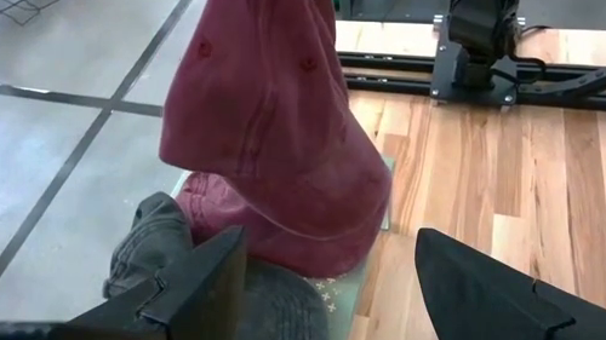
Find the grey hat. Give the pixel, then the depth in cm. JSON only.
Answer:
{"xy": [153, 236], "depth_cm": 30.2}

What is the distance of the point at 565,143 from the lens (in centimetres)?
56.8

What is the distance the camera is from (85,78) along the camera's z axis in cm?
229.9

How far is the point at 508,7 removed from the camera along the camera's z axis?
0.515 meters

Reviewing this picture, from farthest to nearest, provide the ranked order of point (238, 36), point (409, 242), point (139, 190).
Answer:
point (139, 190), point (409, 242), point (238, 36)

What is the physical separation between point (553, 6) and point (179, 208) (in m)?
2.301

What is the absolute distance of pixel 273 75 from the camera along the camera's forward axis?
0.197m

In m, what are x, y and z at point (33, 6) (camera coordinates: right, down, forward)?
(-1.980, -1.201, 2.879)

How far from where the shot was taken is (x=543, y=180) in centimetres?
54.0

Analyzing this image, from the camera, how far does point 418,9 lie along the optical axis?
1.857 meters

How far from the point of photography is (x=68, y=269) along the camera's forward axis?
1577mm

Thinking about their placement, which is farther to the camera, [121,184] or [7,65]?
[7,65]

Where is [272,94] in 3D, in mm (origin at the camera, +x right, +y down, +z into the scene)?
(-16, -37, 198)

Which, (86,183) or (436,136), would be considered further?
(86,183)

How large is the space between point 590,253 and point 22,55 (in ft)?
10.303

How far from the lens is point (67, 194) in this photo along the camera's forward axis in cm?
181.3

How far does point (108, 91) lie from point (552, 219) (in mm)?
2249

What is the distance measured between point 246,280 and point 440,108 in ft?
1.526
